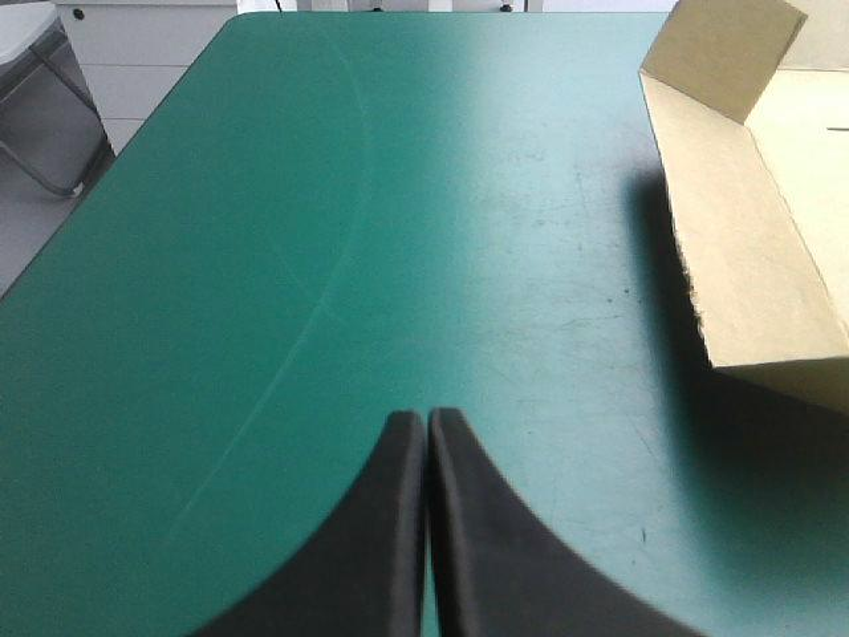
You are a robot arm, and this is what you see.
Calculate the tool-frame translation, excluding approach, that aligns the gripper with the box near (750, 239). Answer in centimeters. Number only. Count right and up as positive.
18.3, -3.4
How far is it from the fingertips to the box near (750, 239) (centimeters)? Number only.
31.1
